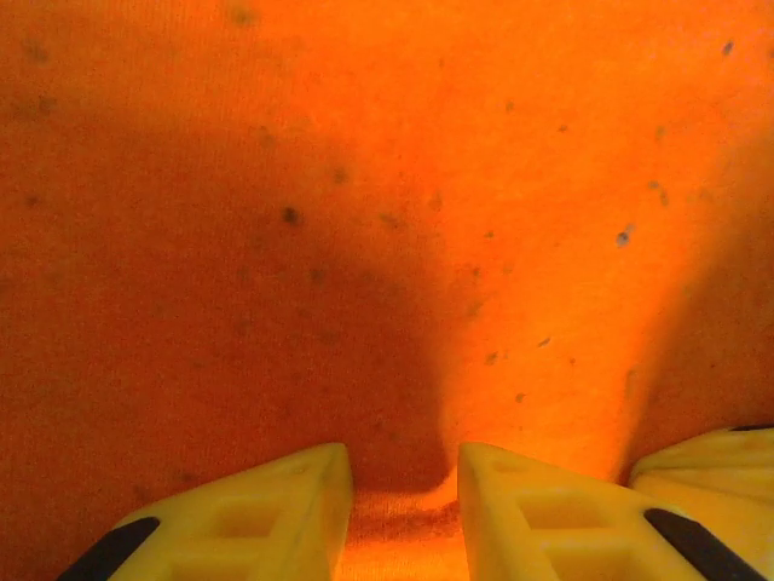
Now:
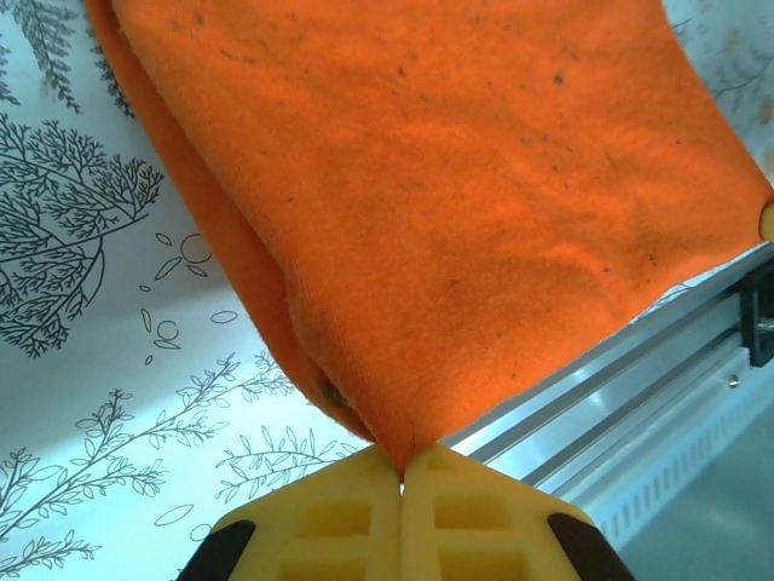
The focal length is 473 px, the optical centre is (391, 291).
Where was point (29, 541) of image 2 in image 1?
out of view
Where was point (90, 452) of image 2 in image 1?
out of view
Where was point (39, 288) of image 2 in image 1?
out of view
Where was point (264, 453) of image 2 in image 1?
out of view
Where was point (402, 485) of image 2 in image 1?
on the gripper
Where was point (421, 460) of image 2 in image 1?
on the gripper
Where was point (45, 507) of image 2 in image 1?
out of view
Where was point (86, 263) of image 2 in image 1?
out of view
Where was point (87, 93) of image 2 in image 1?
out of view
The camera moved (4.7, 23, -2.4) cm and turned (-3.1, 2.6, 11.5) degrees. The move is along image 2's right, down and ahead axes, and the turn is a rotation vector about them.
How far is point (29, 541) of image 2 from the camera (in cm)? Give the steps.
Same point in image 1: out of view, so can't triangulate
Estimated depth ≈ 12.6 cm
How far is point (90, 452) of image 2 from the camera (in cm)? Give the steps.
Same point in image 1: out of view, so can't triangulate
Estimated depth ≈ 13.1 cm
